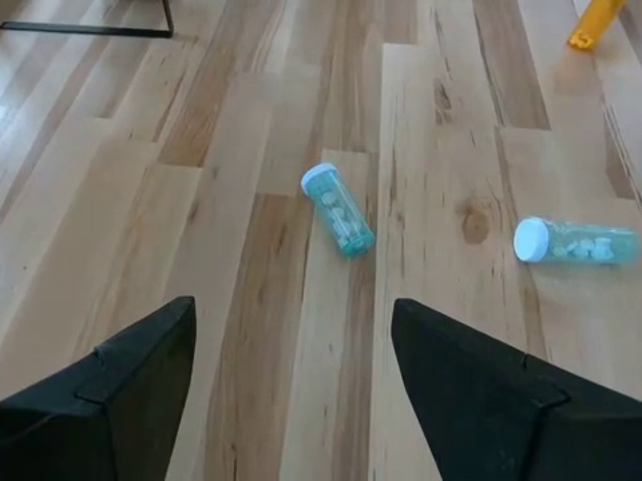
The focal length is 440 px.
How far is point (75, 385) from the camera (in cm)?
6.2
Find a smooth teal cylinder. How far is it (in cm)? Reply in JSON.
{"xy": [324, 187], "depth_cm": 29.6}
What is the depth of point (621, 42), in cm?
39.3
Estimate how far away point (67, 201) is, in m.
0.318
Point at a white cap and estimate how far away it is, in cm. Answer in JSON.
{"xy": [532, 233], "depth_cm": 26.6}
